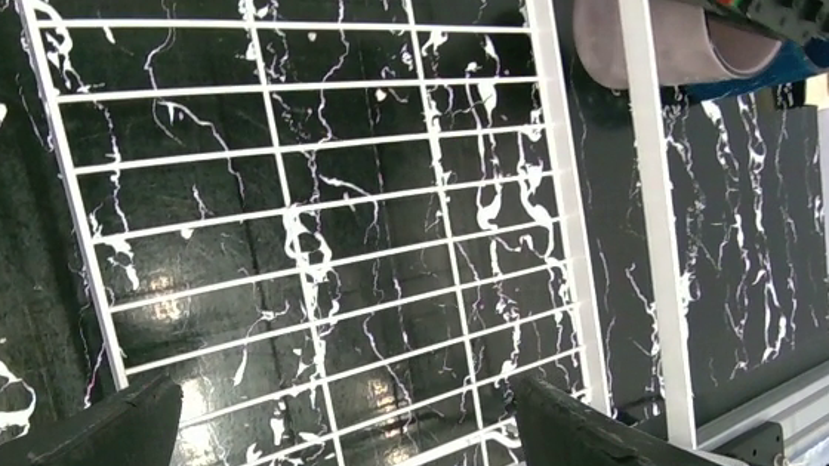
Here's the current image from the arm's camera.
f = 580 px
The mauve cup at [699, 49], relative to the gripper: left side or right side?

right

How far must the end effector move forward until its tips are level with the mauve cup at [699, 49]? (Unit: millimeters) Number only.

216

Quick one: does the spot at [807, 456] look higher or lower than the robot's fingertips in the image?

lower

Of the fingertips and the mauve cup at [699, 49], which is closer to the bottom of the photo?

the fingertips

